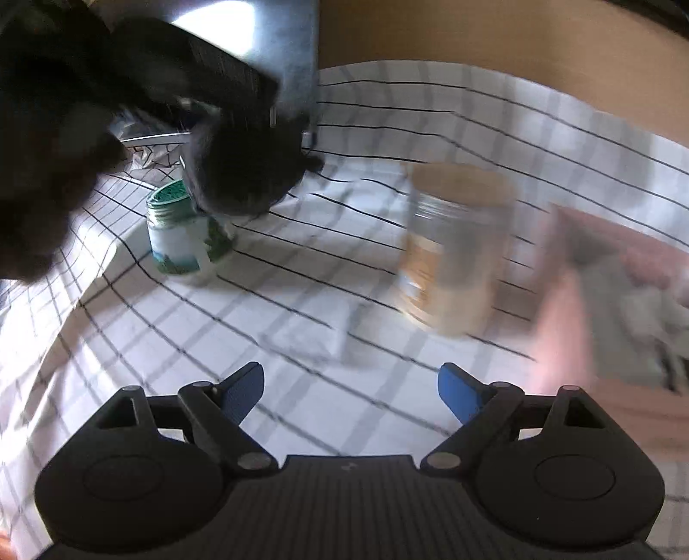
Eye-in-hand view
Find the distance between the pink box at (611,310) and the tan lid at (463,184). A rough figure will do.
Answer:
It's about 5 in.
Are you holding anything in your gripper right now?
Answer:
No, my gripper is open and there is nothing between its fingers.
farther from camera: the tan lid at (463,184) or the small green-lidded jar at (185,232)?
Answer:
It's the small green-lidded jar.
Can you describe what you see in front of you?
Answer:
I see a table covered with a white cloth, with a small green-topped container on the left, a clear jar with a tan lid near the middle and a pink box on the right. A blurry dark shape reaches in from the upper left, and my two black gripper fingers are at the bottom.
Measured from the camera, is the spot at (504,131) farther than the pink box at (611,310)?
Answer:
Yep
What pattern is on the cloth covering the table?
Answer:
A grid of dark and grey lines
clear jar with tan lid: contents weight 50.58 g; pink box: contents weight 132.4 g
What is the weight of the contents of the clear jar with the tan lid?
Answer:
The contents of the clear jar with the tan lid weigh 50.58 g.
